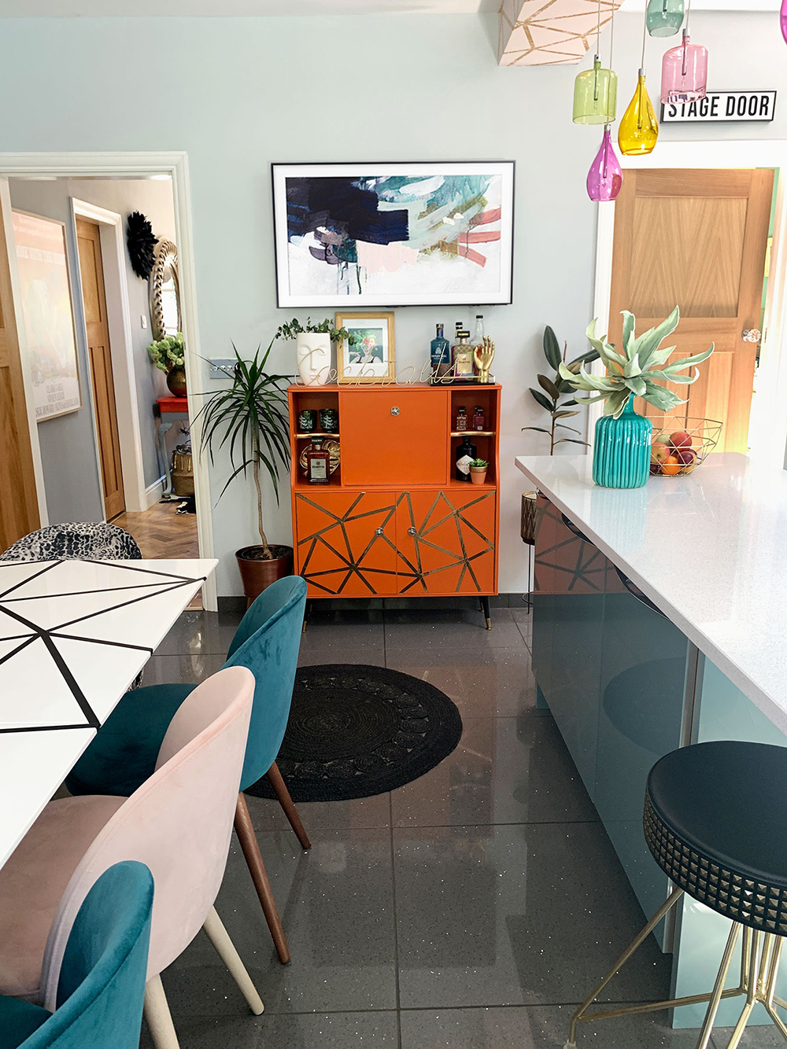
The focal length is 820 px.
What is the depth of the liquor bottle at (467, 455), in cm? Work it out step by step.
Edge pixels: (466, 435), (466, 481)
True size ≈ 22.9 cm
Size in pixels = 481 − 435 = 46 px
Distance from the camera = focal length × true size ÷ size in pixels = 820 × 22.9 ÷ 46 = 408.2 cm
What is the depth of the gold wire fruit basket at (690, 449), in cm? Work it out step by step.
Edge pixels: (651, 439), (718, 439)
True size ≈ 22.1 cm
Size in pixels = 718 − 651 = 67 px
Distance from the camera = focal length × true size ÷ size in pixels = 820 × 22.1 ÷ 67 = 270.5 cm
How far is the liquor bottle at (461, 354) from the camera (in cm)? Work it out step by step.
Edge pixels: (462, 328), (463, 379)
True size ≈ 24.9 cm
Size in pixels = √((463 − 462)² + (379 − 328)²) = 51 px
Distance from the camera = focal length × true size ÷ size in pixels = 820 × 24.9 ÷ 51 = 400.4 cm
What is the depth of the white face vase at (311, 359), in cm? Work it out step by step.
Edge pixels: (313, 332), (314, 386)
True size ≈ 25.8 cm
Size in pixels = √((314 − 313)² + (386 − 332)²) = 54 px
Distance from the camera = focal length × true size ÷ size in pixels = 820 × 25.8 ÷ 54 = 391.8 cm
